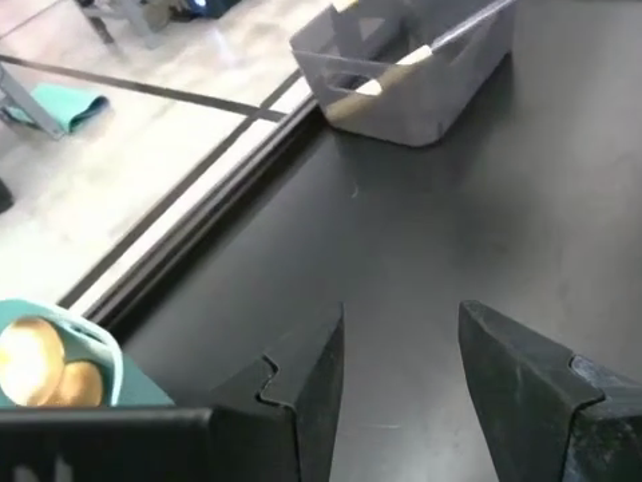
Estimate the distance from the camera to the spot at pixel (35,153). 2616 millimetres
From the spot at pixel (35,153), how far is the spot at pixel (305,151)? 2757 millimetres
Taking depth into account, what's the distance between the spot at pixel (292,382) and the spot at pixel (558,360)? 44 millimetres
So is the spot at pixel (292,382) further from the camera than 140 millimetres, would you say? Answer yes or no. no
